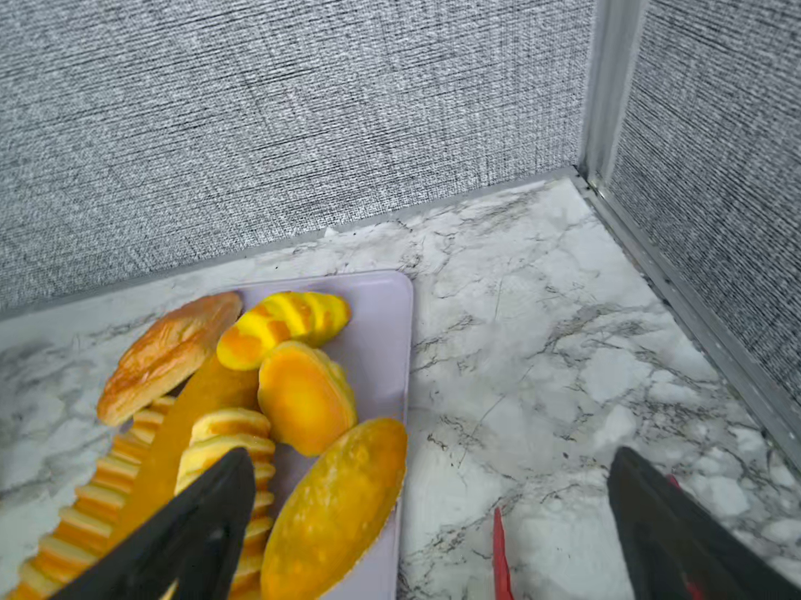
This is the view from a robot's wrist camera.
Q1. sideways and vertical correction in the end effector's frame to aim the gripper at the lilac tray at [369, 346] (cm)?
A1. left: 6.6 and down: 14.1

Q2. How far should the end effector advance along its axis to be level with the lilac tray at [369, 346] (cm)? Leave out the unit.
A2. 22.6

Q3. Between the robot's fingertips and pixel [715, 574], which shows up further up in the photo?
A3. The robot's fingertips

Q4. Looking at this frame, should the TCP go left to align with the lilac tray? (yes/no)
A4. Yes

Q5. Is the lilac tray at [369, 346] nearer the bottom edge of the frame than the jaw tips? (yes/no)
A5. No

